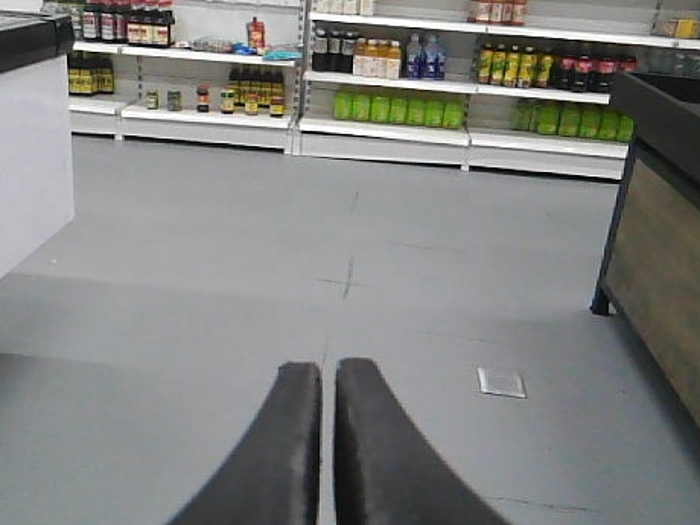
1. Compute the depth of the spot at pixel x=343, y=25 in camera coordinates. Answer in feet.
Roughly 12.9 ft.
2. Under 4 ft from the camera, the spot at pixel x=610, y=280?
No.
3. Out of the spot at pixel x=337, y=337 and the spot at pixel x=539, y=197, which is closer in?
The spot at pixel x=337, y=337.
4. Figure out whether the spot at pixel x=400, y=69 or the spot at pixel x=154, y=437 is nearer the camera.
The spot at pixel x=154, y=437.
5. Report the depth value at the spot at pixel x=455, y=297. Answer in feet.
Roughly 8.1 ft.
6. How far is the spot at pixel x=343, y=25 to the spot at pixel x=337, y=337 in feet?
Roughly 7.6 ft.
7. how far away is the spot at pixel x=455, y=297 from the spot at pixel x=610, y=280
Answer in feet.
Roughly 1.5 ft.
